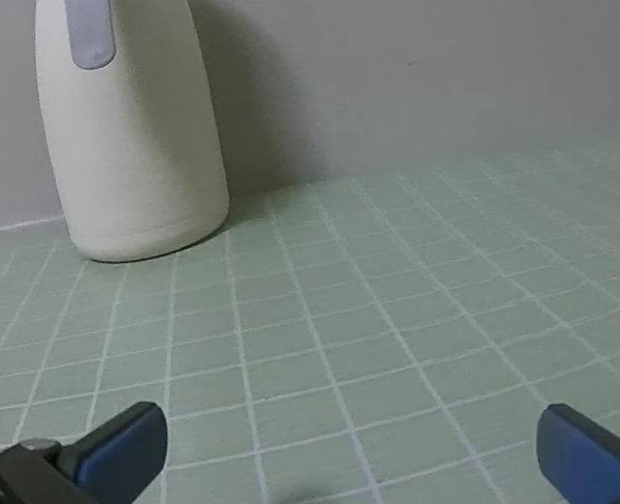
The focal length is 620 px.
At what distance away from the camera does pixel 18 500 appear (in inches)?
2.95

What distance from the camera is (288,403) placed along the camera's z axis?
259 mm

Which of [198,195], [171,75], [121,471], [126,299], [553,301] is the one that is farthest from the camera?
[198,195]

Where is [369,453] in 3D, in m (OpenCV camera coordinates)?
(0.021, 0.074, 0.221)

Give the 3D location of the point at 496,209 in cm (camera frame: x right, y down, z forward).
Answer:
(13.5, -3.2, 44.1)

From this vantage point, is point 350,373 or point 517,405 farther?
point 350,373

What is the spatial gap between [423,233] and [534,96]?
26.1 cm

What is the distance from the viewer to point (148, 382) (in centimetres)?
29.1

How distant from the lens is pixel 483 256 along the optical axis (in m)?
0.37

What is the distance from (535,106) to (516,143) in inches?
1.69

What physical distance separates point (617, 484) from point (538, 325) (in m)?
0.20

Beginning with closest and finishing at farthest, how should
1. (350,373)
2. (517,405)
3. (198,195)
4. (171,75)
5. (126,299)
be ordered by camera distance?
1. (517,405)
2. (350,373)
3. (126,299)
4. (171,75)
5. (198,195)

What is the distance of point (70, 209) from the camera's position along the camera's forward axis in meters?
0.45

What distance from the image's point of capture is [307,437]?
237 millimetres

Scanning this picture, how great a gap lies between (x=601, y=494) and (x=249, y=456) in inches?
6.14

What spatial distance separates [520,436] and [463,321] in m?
0.09

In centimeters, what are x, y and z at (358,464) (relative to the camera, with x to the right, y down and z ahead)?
(1.7, 7.7, 21.7)

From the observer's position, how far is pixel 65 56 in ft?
1.28

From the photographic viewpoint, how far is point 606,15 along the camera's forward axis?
0.56 metres

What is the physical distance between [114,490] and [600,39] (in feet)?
2.06

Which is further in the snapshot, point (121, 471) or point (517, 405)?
point (517, 405)

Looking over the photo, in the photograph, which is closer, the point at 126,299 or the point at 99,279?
the point at 126,299

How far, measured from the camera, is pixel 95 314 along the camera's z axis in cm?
37.1
